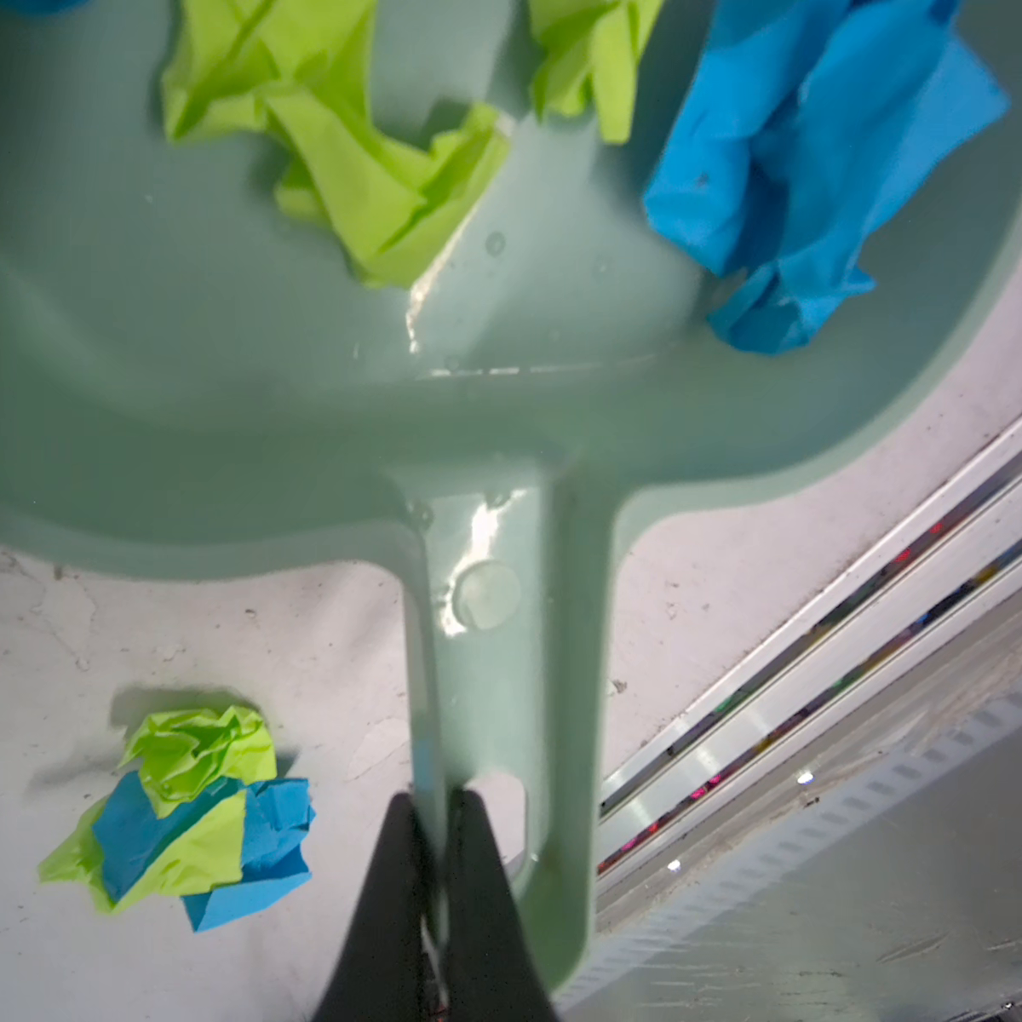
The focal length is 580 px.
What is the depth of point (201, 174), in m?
0.078
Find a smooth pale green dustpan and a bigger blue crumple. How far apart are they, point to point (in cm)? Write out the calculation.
Smooth pale green dustpan: pixel (36, 303), depth ≈ 7.7 cm
Bigger blue crumple: pixel (836, 94), depth ≈ 6.9 cm
Difference across the image ≈ 10.4 cm
Depth difference = 7.7 - 6.9 = 0.8 cm
Total distance = √(difference across the image² + depth difference²) = √(10.4² + 0.8²) = 10.4 cm
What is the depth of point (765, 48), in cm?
7.0
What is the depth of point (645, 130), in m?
0.084
